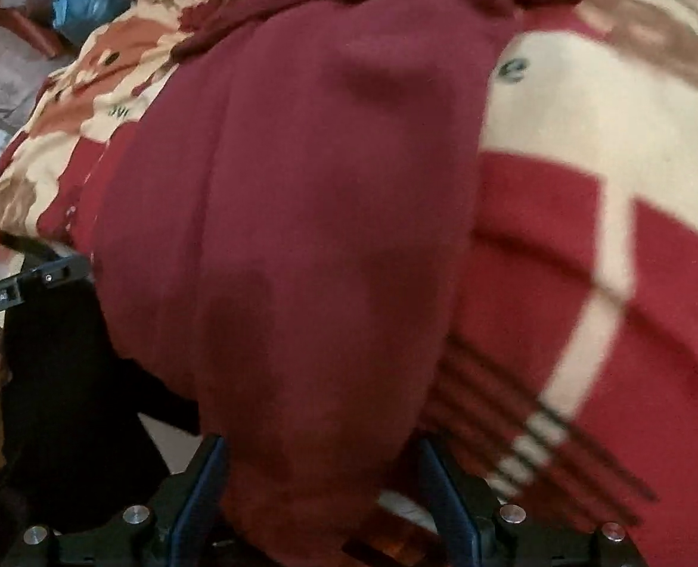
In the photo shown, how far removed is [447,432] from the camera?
0.119 m

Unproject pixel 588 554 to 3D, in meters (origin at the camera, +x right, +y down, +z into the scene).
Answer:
(0.061, 0.061, 0.056)

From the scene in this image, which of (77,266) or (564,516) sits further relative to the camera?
(77,266)

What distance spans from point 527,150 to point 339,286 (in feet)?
0.276

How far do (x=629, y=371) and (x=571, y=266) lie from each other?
0.120 ft

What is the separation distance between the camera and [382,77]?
0.456 ft

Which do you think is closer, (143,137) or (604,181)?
(604,181)

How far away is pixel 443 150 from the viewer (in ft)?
0.399

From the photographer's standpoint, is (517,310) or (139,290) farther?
(139,290)

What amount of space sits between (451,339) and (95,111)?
59.7cm

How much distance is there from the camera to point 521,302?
10.7 centimetres

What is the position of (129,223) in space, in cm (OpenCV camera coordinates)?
(-15.3, -4.9, 22.6)

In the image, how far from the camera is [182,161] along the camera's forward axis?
0.207m

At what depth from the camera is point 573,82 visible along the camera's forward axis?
113 mm

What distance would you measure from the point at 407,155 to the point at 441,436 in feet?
0.333

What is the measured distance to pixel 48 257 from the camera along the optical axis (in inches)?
19.55

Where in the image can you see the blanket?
(641, 175)

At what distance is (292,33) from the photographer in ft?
0.602
